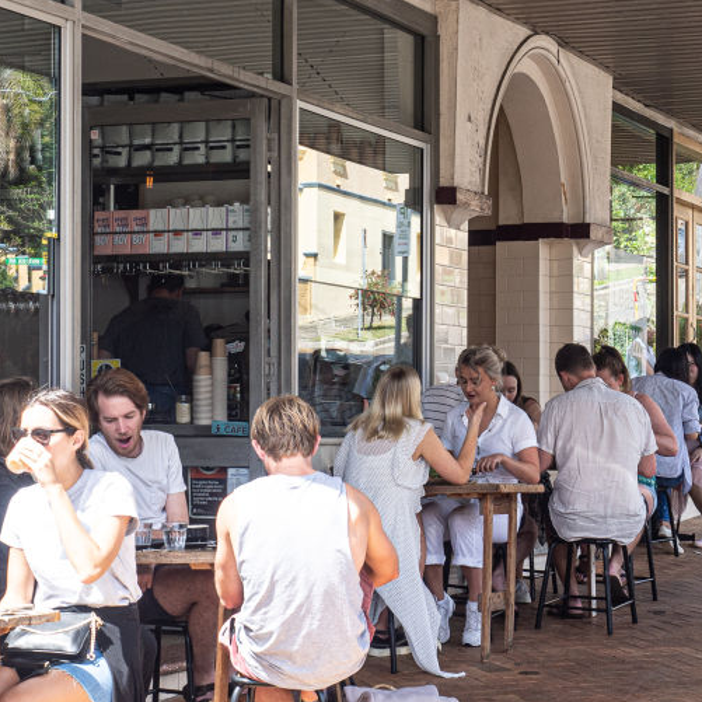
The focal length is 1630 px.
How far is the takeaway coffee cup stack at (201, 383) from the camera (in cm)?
831.2
